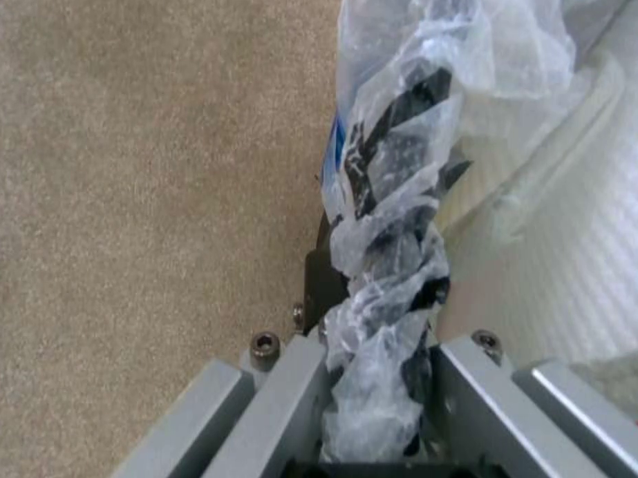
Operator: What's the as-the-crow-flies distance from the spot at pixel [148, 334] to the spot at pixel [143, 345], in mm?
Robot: The segment joining the spot at pixel [148, 334] and the spot at pixel [143, 345] has a length of 9 mm.
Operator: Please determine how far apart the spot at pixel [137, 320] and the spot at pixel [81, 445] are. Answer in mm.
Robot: The estimated distance from the spot at pixel [81, 445] to the spot at pixel [137, 320] is 97 mm.
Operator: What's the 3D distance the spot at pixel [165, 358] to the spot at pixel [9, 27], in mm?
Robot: The 3D distance between the spot at pixel [165, 358] and the spot at pixel [9, 27] comes to 290 mm.
